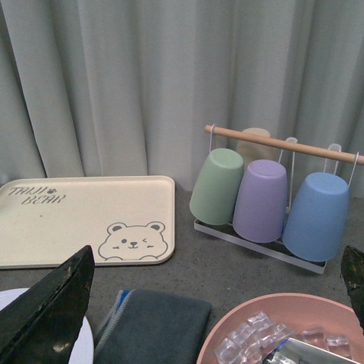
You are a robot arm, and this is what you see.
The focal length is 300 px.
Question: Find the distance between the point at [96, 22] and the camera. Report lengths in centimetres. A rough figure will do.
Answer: ~51 cm.

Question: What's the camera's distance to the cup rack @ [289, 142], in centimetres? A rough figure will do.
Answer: ~47 cm.

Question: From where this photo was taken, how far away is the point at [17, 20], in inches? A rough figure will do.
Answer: ~20 in.

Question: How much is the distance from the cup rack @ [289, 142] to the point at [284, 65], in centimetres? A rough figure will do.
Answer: ~16 cm.

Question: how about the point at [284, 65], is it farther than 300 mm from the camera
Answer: Yes.

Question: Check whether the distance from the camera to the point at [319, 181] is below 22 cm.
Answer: No.

